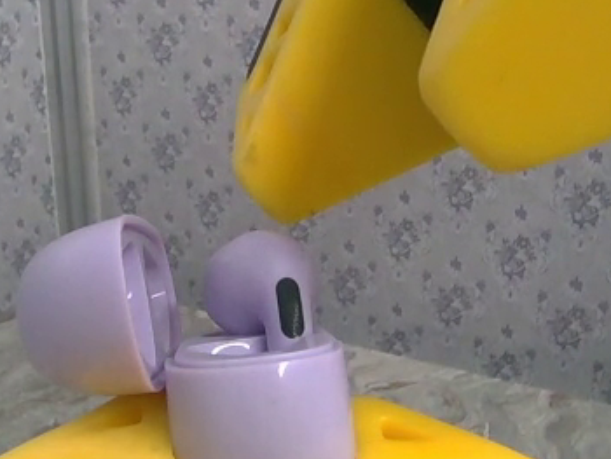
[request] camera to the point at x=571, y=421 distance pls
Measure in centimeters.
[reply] About 61.8cm from the camera.
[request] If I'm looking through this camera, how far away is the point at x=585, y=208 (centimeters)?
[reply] 66.6cm, roughly.
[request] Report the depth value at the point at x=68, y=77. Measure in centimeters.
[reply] 80.8cm, roughly.
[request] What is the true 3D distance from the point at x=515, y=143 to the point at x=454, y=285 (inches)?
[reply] Approximately 26.8in.
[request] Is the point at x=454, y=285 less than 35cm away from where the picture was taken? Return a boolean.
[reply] false
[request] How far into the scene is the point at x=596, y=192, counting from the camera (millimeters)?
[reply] 658mm.
